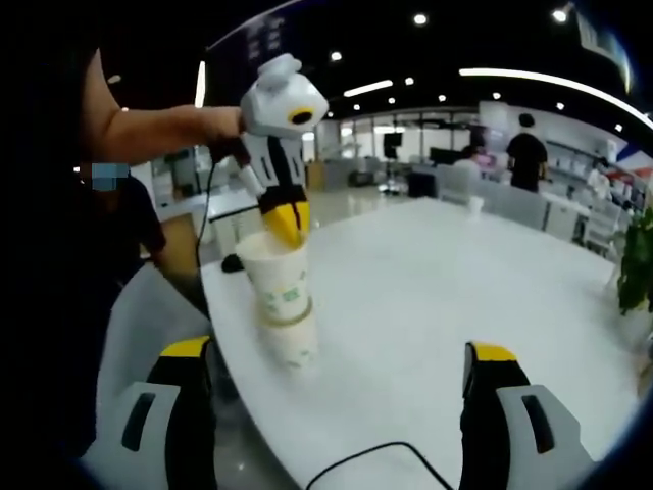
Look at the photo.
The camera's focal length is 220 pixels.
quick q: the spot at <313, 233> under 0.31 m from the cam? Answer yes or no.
no
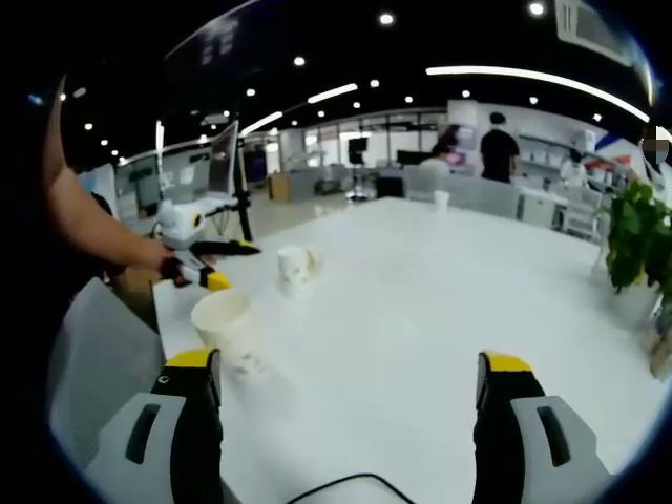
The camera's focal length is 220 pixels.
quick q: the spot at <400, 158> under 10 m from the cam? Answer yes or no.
yes
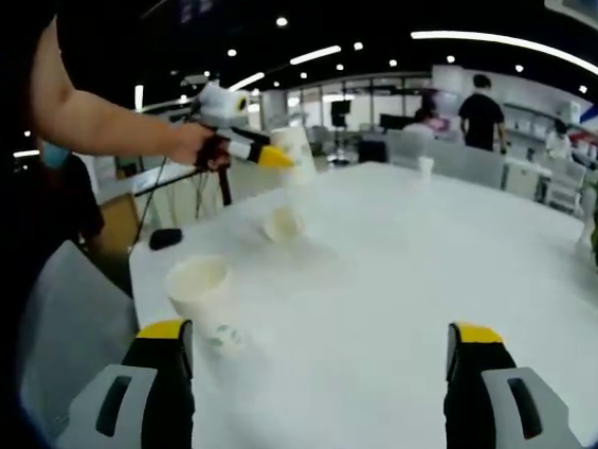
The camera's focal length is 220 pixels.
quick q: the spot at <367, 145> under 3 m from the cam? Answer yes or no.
no
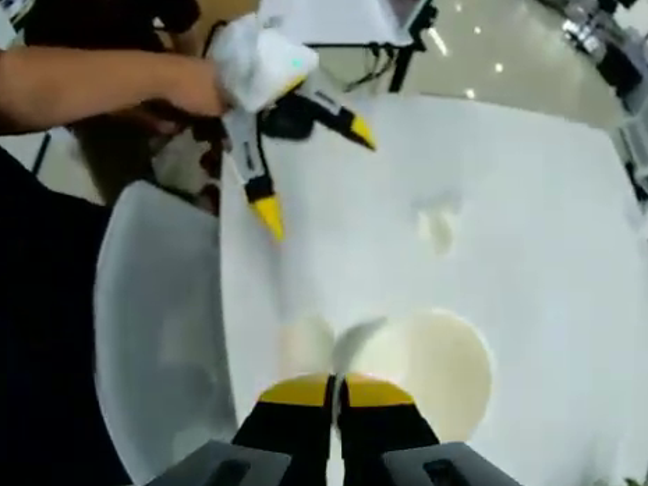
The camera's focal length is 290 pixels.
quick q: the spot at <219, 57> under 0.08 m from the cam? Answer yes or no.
no
